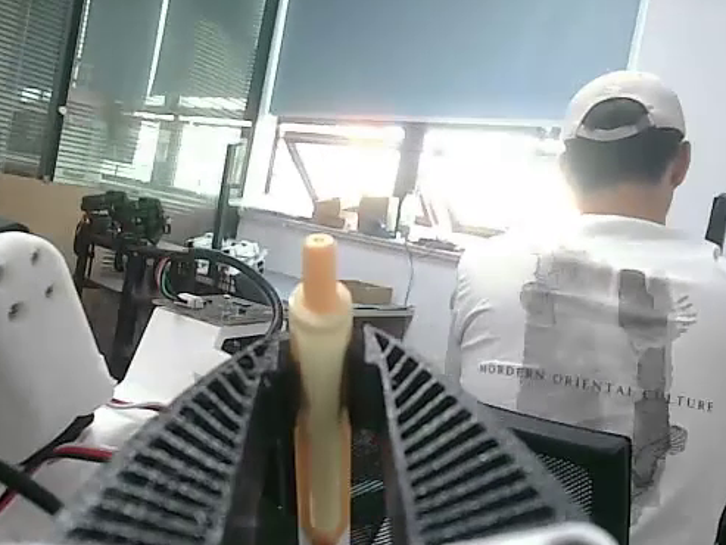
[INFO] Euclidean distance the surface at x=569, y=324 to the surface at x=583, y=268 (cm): 6.6
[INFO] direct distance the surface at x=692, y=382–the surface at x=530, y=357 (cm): 17.0
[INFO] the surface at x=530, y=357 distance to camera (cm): 78.0
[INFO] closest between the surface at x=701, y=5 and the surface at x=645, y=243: surface at x=645, y=243
